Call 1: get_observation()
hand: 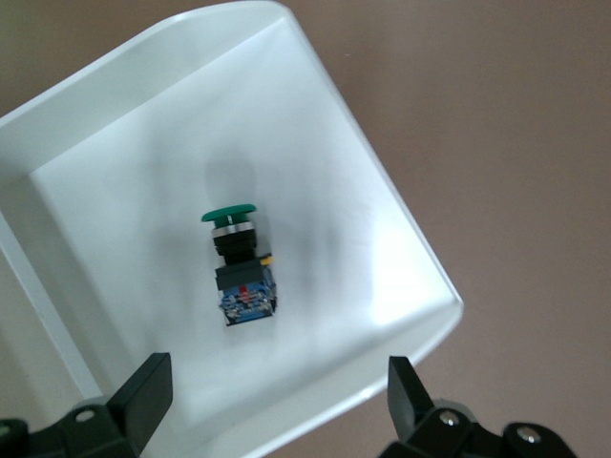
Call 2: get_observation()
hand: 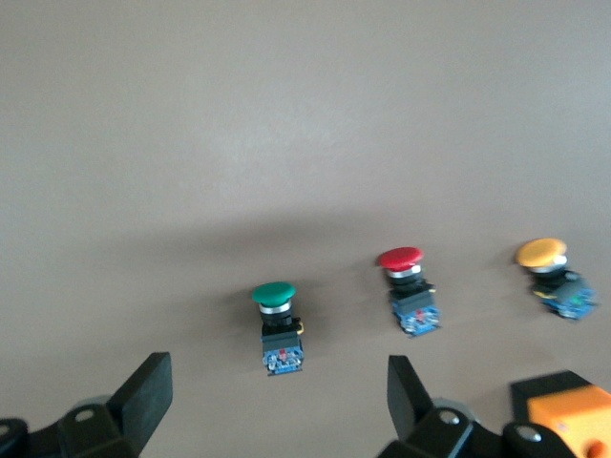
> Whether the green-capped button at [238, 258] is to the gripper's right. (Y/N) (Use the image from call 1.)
N
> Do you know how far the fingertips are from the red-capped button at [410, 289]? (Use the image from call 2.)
203 mm
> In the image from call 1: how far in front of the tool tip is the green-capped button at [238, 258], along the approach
91 mm
